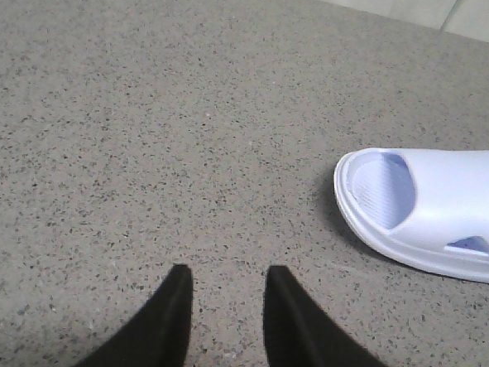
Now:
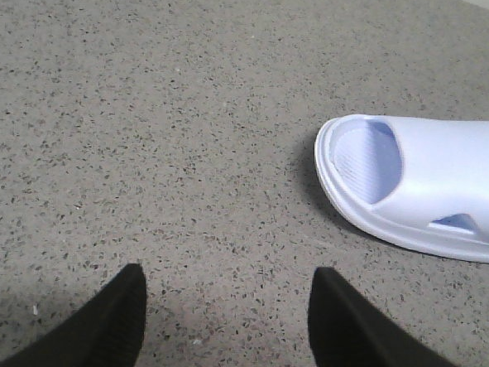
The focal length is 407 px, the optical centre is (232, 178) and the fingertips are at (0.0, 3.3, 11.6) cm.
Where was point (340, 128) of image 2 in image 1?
[356, 161]
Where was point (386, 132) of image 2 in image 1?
[400, 163]
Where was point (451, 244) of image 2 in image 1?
[469, 267]
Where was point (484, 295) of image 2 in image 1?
out of view
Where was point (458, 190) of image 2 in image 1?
[470, 214]
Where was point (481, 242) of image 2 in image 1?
out of view
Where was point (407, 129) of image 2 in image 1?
[419, 160]
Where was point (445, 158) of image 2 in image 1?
[456, 185]
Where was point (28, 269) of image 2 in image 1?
[85, 290]
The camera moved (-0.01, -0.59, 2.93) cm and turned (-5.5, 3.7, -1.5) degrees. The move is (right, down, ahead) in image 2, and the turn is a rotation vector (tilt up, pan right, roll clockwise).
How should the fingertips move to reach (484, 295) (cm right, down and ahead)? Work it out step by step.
Match in image 1: out of view, so can't triangulate
Depth: about 26.6 cm
Right of the camera: about 16.3 cm
Down from the camera: about 7.6 cm
From the fingertips = (right, down, depth) - fingertips = (16.3, 7.6, 26.6) - (0.0, 3.3, 11.6) = (16.3, 4.3, 15.0) cm
Would the fingertips close on that exact spot? no
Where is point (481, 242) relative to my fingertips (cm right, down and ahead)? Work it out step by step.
Match in image 1: out of view, so can't triangulate
Depth: about 25.7 cm
Right of the camera: about 15.5 cm
Down from the camera: about 4.0 cm
From the fingertips = (right, down, depth) - fingertips = (15.5, 4.0, 25.7) - (0.0, 3.3, 11.6) = (15.5, 0.7, 14.1) cm
Would the fingertips close on that exact spot? no
